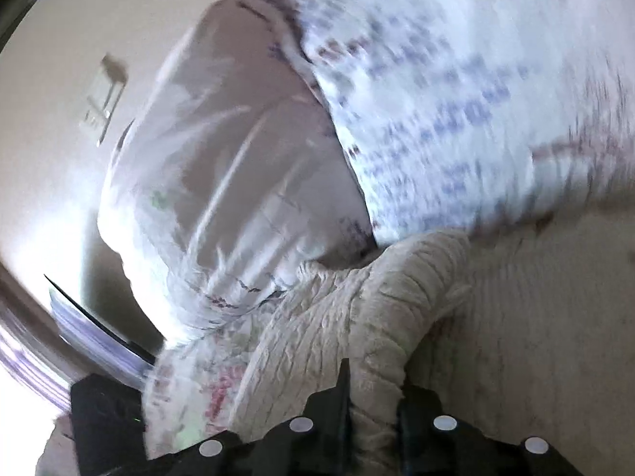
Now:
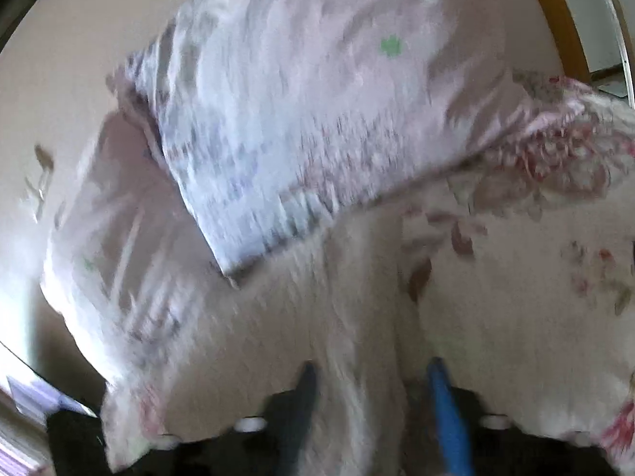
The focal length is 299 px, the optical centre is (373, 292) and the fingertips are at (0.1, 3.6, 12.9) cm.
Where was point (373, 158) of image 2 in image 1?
out of view
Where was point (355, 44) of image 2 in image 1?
out of view
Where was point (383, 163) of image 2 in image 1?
out of view
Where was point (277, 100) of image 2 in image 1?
[550, 12]
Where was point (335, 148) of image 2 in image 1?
[631, 114]
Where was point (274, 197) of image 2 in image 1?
[522, 150]
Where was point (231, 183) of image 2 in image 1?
[445, 109]
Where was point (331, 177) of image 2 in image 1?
[617, 151]
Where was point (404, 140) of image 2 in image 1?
out of view
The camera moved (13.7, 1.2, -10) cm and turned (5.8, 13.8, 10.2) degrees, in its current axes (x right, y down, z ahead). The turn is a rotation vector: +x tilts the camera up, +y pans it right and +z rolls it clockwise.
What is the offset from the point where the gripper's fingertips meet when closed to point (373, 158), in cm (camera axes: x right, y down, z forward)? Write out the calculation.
Match in image 1: out of view, so can't triangulate
Depth ≈ 24.5 cm
Right of the camera ≈ 0.0 cm
Down from the camera ≈ -11.8 cm
From the fingertips = (right, down, depth) - fingertips = (0.0, -11.8, 24.5) - (0.1, 3.6, 12.9) = (-0.1, -15.4, 11.6) cm
Is that point where the fingertips would close? no
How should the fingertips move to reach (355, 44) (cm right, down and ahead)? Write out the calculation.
Match in image 1: out of view, so can't triangulate
Depth ≈ 19.3 cm
Right of the camera ≈ -1.6 cm
Down from the camera ≈ -21.5 cm
From the fingertips = (right, down, depth) - fingertips = (-1.6, -21.5, 19.3) - (0.1, 3.6, 12.9) = (-1.7, -25.1, 6.4) cm
Is that point where the fingertips would close? no
